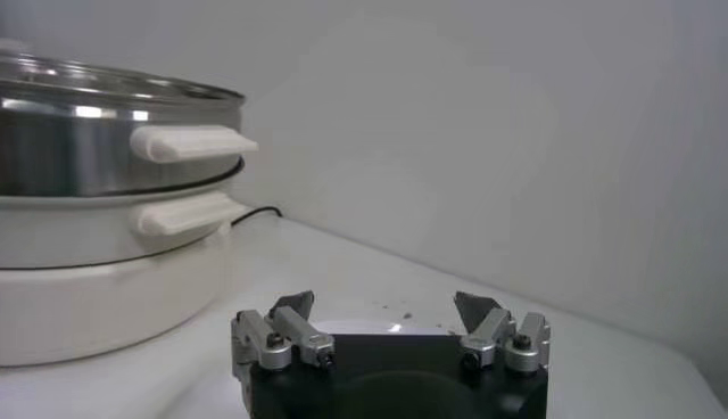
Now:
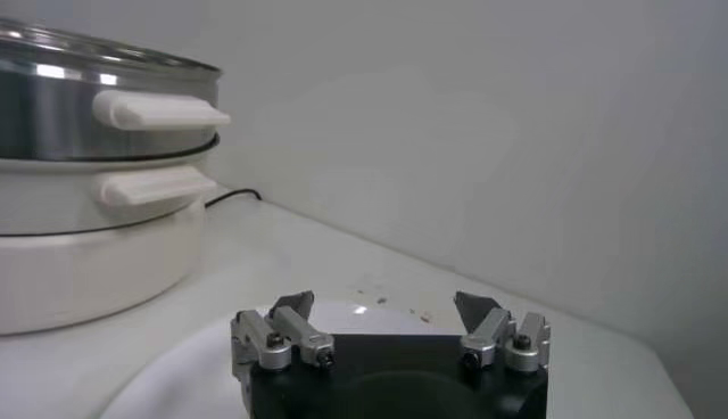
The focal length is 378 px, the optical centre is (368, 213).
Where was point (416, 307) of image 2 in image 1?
[444, 322]
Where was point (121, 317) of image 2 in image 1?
[156, 342]
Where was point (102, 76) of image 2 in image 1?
[135, 113]
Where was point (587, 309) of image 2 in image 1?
[620, 318]
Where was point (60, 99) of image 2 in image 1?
[97, 137]
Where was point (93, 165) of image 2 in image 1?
[129, 198]
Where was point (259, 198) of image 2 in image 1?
[281, 215]
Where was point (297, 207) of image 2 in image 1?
[319, 223]
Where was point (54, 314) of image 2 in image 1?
[94, 343]
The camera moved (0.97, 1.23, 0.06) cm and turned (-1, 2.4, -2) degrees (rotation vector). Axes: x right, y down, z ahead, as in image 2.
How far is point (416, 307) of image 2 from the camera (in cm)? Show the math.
In image 1: (444, 322)
Lens distortion: small
With the camera's turn undone = (444, 322) rotated by (1, -2.4, 2) degrees = (424, 316)
Shift in y = 316 − 307 = 9 px, too small to triangulate
Depth by eye ≈ 46.2 cm
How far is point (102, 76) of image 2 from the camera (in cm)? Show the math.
In image 1: (135, 113)
Lens distortion: small
With the camera's turn undone = (135, 113) rotated by (1, -2.4, 2) degrees = (115, 94)
Shift in y = 94 − 76 = 18 px
Pixels from centre = 94 − 213 = -119 px
Depth = (focal length × move down − pixels from centre × move ahead) ÷ shift = (378 × 1.23 − (-119) × 0.06) ÷ 18 = (464.94 − (-7.14)) ÷ 18 = 472.08 ÷ 18 = 26.2 cm
